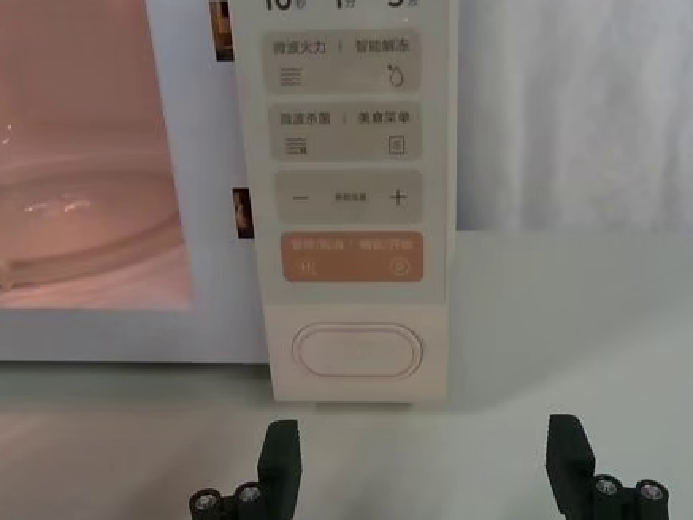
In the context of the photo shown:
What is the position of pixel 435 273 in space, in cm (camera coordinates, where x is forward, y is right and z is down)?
(25.9, 3.7, 0.5)

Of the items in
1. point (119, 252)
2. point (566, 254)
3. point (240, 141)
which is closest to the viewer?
point (240, 141)

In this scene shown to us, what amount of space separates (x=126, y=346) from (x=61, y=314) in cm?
3.5

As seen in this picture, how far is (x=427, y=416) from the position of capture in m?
0.301

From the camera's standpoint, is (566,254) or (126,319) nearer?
(126,319)

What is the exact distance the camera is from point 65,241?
382 mm

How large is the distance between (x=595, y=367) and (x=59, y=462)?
0.264 m

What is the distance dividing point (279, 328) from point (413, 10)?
0.144m

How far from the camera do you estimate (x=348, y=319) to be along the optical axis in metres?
0.272

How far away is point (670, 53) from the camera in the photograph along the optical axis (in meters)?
0.497

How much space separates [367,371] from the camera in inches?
11.17

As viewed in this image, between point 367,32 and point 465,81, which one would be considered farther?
point 465,81

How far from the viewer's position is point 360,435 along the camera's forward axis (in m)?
0.292

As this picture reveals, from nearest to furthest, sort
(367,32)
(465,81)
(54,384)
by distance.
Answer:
(367,32) → (54,384) → (465,81)

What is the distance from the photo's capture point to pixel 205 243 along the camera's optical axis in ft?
0.912

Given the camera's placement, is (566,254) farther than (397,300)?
Yes

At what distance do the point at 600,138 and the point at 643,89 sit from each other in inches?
2.13

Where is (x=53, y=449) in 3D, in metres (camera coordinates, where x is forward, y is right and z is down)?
(0.295, -0.132, 0.085)

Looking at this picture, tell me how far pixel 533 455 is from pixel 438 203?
121 millimetres

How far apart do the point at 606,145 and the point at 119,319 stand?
0.429 metres

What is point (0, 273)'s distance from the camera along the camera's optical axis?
1.153ft

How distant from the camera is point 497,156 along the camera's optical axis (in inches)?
21.82

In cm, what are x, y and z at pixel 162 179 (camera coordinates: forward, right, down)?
(48.2, -13.9, -6.1)
